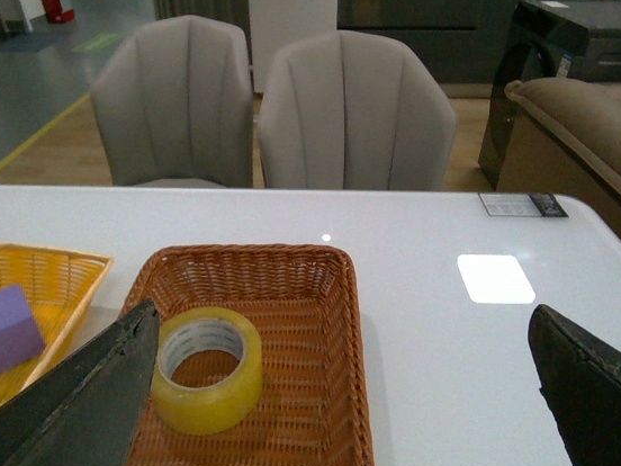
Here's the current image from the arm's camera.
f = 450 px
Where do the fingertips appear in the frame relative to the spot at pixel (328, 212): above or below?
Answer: below
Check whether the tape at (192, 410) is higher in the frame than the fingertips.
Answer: no
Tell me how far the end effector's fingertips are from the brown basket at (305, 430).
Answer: 36.5 centimetres
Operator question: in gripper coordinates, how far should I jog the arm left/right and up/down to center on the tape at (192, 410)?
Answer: left: 10.8 centimetres / down: 27.0 centimetres
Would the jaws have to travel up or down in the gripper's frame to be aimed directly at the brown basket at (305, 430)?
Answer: down
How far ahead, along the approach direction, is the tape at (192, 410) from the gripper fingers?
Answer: 17.5 centimetres
